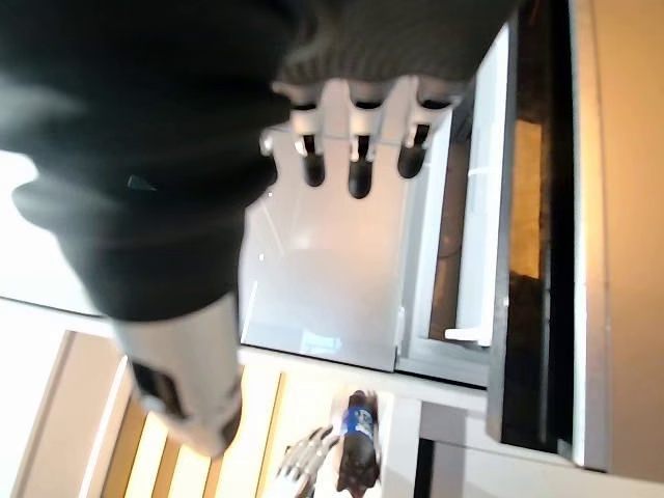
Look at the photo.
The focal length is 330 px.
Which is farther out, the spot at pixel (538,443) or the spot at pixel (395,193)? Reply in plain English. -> As for the spot at pixel (538,443) and the spot at pixel (395,193), the farther away is the spot at pixel (395,193).
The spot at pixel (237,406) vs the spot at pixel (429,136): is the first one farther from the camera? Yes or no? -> no
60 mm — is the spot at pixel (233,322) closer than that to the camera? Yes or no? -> no
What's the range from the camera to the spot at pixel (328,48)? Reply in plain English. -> The distance between the lens and the spot at pixel (328,48) is 69 mm.
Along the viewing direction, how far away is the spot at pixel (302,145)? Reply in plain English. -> The distance from the camera to the spot at pixel (302,145) is 157 mm.
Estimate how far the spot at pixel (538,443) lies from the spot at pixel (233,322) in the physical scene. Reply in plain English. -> Taking depth into account, the spot at pixel (233,322) and the spot at pixel (538,443) are 201 mm apart.
